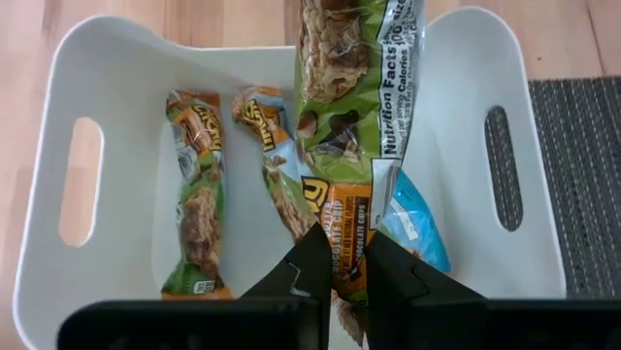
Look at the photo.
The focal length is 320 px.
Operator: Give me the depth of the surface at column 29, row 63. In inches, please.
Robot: 8.6 inches
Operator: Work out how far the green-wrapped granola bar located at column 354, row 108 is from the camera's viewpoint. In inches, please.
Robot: 3.3 inches
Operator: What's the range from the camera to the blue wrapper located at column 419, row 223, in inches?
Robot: 6.4 inches
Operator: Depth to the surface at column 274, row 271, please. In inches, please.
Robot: 2.7 inches
